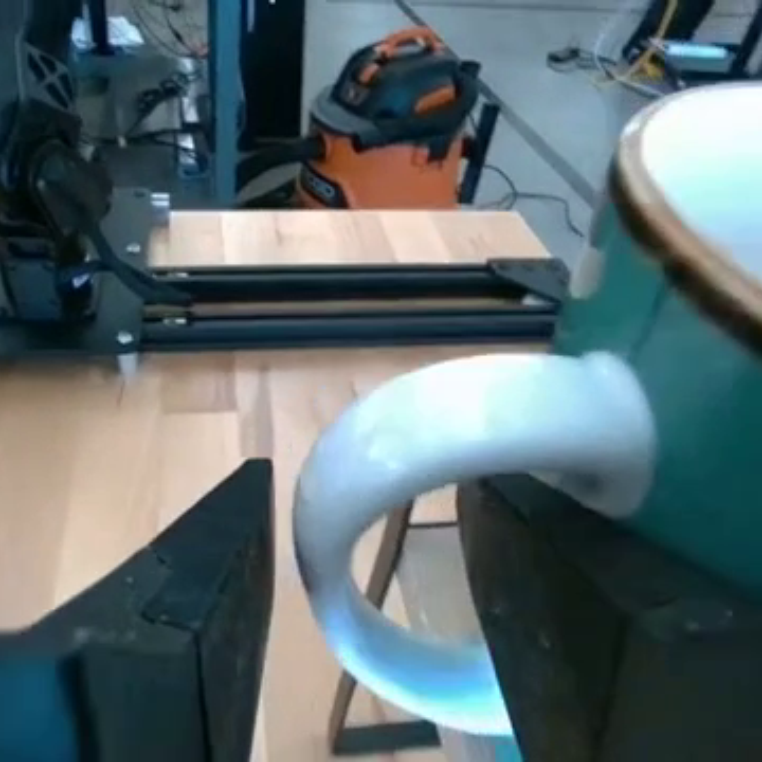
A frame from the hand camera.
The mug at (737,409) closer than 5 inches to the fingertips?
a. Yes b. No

a

